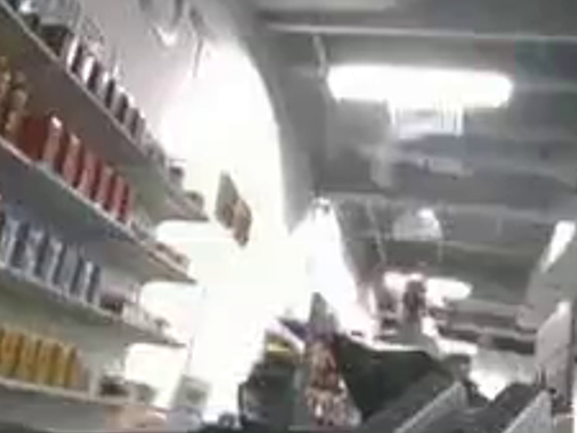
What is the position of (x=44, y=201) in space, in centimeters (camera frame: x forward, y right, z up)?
(272.9, -80.7, 4.9)

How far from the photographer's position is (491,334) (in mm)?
8276

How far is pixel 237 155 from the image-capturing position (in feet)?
19.598

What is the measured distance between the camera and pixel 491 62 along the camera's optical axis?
6.603m

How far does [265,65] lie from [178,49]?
191.9 cm

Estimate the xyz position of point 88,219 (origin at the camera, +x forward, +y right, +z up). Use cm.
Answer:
(295.1, -71.1, -1.0)

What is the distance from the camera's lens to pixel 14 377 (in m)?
2.627

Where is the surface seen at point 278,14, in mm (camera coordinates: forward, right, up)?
(5949, -87, 1413)

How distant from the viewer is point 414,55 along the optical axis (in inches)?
262.26

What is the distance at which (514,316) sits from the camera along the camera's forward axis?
326.66 inches

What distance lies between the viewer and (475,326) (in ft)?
27.286

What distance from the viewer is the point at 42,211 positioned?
2.826 m

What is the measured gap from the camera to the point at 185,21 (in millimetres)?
4657
